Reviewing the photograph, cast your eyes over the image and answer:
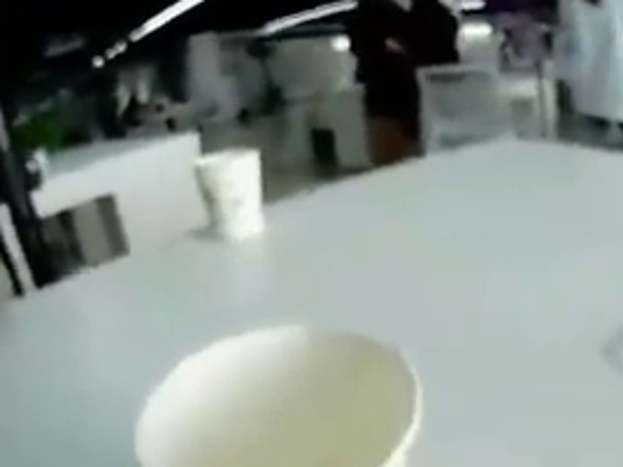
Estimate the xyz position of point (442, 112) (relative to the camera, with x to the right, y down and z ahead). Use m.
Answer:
(0.710, -0.668, 2.556)

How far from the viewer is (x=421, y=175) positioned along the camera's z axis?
0.668 metres

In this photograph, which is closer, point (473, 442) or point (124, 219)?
point (473, 442)

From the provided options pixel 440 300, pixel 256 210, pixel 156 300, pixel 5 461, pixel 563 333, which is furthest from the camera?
pixel 256 210

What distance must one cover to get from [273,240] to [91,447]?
0.297 meters

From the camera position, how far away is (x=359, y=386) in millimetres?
123

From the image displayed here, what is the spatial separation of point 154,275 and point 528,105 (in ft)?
10.489

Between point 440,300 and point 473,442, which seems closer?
point 473,442

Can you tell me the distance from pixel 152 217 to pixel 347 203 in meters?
1.429

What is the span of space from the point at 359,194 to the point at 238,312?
0.312m

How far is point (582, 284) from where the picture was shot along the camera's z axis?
31.1 cm

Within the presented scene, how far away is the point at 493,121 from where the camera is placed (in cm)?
237.6

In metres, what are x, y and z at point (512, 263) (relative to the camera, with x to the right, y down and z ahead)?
(0.156, 0.019, 0.359)

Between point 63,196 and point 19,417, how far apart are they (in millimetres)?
1588

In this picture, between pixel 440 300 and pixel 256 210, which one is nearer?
pixel 440 300

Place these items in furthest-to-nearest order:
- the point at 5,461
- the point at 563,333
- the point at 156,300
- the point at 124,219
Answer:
the point at 124,219 → the point at 156,300 → the point at 563,333 → the point at 5,461

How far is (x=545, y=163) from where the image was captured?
680 mm

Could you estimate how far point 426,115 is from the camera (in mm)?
2612

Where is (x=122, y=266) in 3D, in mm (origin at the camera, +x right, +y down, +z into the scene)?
(-194, 30, 480)

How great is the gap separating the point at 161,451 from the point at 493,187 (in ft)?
1.809

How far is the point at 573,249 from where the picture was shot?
372 mm

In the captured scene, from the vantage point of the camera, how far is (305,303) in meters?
0.338

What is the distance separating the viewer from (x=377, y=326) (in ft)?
0.968
